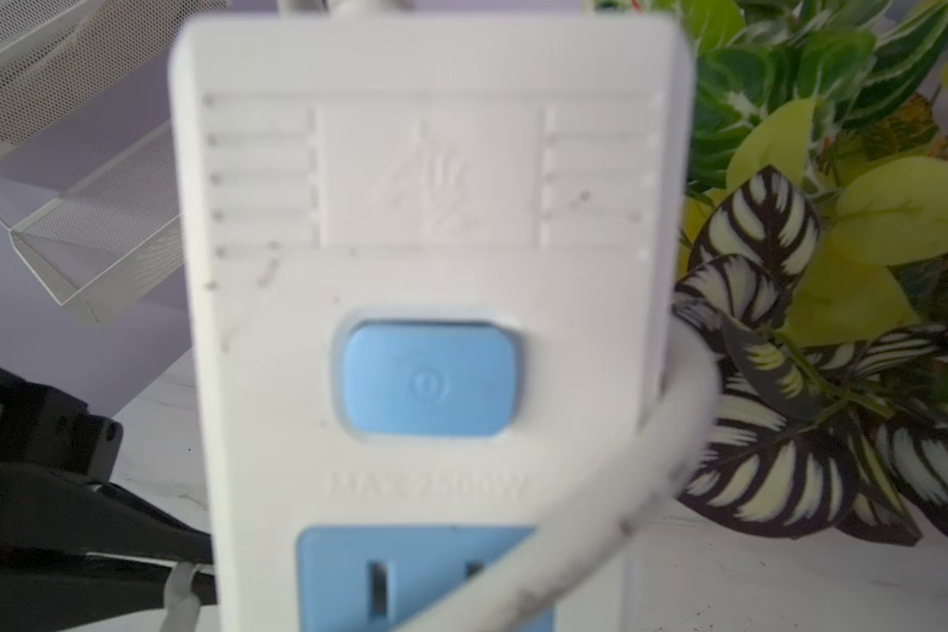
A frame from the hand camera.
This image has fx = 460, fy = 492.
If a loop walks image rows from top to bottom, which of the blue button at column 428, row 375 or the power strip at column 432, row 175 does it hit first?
The power strip.
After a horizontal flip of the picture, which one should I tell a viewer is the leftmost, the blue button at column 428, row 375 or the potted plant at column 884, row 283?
The potted plant.
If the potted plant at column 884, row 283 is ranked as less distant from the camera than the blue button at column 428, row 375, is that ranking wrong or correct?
Wrong.
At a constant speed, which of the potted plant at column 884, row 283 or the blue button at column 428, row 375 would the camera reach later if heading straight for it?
The potted plant.
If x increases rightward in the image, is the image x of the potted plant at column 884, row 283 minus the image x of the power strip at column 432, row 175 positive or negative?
Positive.
